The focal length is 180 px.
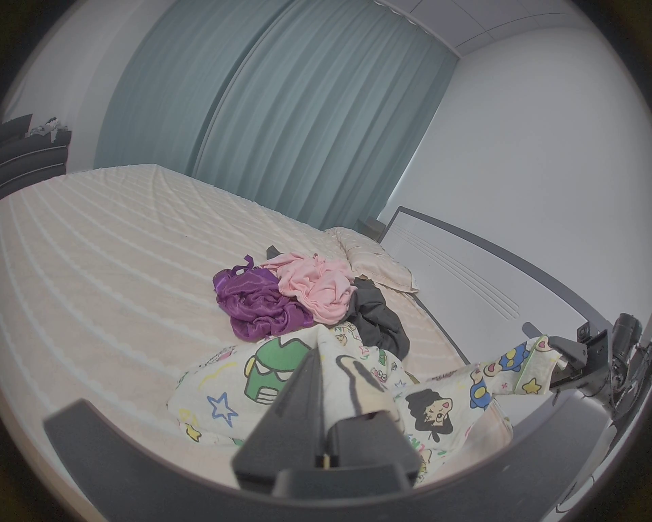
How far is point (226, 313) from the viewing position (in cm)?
32.0

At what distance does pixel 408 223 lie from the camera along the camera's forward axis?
3.911 ft

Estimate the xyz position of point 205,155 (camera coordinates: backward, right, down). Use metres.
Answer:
(-1.186, -1.017, -0.897)

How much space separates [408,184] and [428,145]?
1.361ft

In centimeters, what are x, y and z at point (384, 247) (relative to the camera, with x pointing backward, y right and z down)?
(-136.0, 47.0, -10.6)

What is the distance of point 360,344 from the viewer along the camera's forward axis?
375 mm

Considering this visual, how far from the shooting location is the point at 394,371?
319mm

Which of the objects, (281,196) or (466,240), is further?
(281,196)

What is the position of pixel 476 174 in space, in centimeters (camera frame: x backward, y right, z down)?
(-74.5, 86.5, -49.0)

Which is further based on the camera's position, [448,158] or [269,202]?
[269,202]

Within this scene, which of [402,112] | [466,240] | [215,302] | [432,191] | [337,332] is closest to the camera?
[215,302]

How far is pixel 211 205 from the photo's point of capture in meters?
0.764

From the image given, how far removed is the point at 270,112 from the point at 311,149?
0.471m

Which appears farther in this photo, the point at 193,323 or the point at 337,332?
the point at 337,332

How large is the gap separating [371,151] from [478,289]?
4.569 ft

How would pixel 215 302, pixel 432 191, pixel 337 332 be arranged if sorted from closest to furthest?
pixel 215 302, pixel 337 332, pixel 432 191

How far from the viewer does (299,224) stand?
1.196 metres

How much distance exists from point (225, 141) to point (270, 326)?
158.2 cm

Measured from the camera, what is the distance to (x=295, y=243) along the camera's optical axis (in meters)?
0.824

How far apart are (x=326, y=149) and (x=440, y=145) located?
0.933 m

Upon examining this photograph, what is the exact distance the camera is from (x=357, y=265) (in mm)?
817

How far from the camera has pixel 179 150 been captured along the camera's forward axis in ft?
3.572

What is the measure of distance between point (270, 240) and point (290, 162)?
93.6cm
